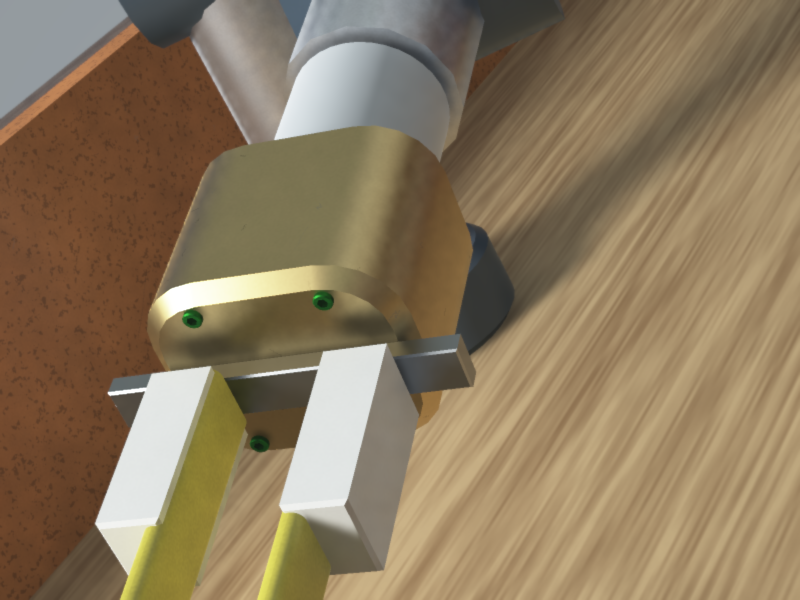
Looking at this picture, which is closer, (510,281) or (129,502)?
(129,502)

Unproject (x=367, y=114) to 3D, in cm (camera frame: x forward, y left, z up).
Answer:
(48.8, 0.9, 4.9)

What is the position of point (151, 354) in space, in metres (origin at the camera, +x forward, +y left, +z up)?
(0.837, 0.113, -0.025)

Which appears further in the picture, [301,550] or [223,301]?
[223,301]

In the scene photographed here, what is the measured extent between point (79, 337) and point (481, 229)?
0.181 meters

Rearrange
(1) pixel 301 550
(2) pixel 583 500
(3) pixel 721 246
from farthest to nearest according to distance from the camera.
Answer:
(3) pixel 721 246, (2) pixel 583 500, (1) pixel 301 550

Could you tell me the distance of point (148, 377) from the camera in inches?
17.93

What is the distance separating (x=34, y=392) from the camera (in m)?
0.778

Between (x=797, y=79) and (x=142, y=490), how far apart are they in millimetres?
530

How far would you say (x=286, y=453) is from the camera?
0.766 m

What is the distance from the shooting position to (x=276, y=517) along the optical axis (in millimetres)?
719

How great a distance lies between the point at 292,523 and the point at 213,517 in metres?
0.041

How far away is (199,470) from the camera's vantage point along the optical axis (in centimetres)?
42.6

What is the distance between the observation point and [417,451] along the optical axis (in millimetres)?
712

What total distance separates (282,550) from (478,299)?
0.381 metres

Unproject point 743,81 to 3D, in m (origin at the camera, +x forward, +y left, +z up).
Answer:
(0.892, -0.166, 0.106)

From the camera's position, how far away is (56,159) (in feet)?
2.655

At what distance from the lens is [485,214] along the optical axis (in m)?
0.898

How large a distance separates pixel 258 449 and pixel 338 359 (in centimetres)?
5.2

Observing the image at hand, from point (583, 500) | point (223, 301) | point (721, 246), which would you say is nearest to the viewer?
point (223, 301)

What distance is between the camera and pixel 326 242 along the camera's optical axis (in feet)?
1.424

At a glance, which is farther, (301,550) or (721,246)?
(721,246)

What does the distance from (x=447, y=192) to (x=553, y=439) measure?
0.218 m
